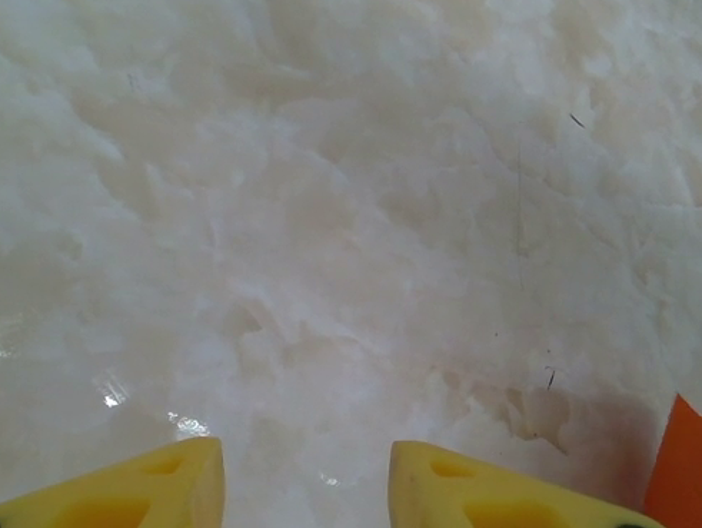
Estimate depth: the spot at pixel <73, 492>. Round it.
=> about 7 centimetres
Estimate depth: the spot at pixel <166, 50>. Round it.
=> about 21 centimetres
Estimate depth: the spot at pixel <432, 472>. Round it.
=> about 8 centimetres
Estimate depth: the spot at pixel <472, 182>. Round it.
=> about 27 centimetres
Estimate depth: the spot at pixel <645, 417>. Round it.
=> about 30 centimetres
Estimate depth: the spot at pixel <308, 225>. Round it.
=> about 23 centimetres
